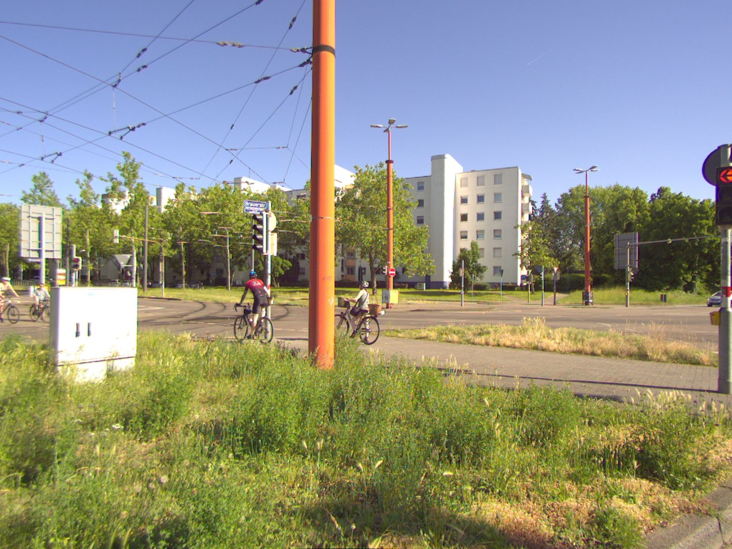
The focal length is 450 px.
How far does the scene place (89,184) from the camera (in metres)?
49.4

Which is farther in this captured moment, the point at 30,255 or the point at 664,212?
the point at 664,212

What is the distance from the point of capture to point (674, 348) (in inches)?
393

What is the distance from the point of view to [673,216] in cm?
5830

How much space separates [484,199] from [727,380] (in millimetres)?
67800

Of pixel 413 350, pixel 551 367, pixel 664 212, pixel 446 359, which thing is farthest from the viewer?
pixel 664 212

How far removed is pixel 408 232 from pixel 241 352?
166ft

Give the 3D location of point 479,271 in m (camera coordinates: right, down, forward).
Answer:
(15.34, -0.29, 61.76)

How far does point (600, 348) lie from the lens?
10.5 m

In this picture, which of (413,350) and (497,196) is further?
(497,196)

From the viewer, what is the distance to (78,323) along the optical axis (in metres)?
6.49

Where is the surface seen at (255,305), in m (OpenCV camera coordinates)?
(-2.93, 0.80, 11.77)

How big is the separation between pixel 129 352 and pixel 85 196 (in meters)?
48.6

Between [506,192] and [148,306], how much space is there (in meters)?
57.6

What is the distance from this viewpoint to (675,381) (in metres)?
7.18

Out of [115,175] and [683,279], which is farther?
[683,279]

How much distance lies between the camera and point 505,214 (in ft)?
233

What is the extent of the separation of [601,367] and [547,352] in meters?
1.60

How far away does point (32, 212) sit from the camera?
28.4m

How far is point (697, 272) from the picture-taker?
63466 millimetres

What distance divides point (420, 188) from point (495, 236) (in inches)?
587

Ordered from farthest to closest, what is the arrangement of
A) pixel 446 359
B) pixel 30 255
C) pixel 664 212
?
pixel 664 212
pixel 30 255
pixel 446 359

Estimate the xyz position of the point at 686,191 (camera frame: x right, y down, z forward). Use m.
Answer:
(42.99, -10.66, 62.67)
